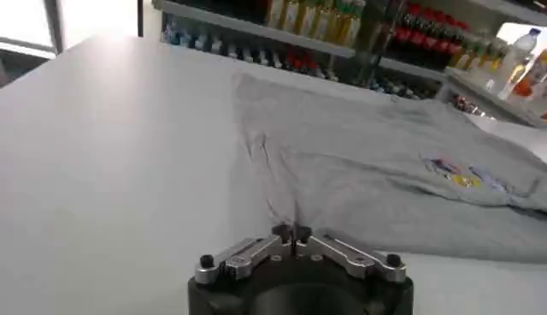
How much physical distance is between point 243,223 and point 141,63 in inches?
13.01

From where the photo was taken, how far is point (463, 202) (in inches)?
13.36

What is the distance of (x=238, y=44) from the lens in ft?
4.52

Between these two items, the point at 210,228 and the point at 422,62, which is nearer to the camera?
the point at 210,228

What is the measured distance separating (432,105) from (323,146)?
1.368ft

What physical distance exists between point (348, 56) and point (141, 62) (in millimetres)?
1093

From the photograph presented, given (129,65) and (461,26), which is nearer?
(129,65)

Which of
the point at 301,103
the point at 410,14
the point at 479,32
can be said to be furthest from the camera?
the point at 479,32

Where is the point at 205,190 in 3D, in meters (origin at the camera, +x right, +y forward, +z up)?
(-0.061, 0.249, -0.026)

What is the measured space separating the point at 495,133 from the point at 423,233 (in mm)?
504

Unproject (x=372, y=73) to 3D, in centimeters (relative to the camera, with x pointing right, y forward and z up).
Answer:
(44.7, 128.6, 40.2)

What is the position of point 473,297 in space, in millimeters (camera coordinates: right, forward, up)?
(164, 229, -112)

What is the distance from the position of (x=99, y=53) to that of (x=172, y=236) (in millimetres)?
358

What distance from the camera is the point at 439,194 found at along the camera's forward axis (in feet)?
1.09

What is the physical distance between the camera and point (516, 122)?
3.122ft

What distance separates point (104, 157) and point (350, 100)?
426 millimetres

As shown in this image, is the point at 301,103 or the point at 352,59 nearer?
the point at 301,103

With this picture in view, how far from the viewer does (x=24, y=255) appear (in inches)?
6.56

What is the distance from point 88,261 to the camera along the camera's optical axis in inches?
6.83

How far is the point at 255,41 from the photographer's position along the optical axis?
1.42m

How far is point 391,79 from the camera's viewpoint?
5.130ft

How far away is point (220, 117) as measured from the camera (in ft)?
1.17

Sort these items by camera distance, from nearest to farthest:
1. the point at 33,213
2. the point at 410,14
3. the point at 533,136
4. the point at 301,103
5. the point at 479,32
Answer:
1. the point at 33,213
2. the point at 301,103
3. the point at 533,136
4. the point at 410,14
5. the point at 479,32
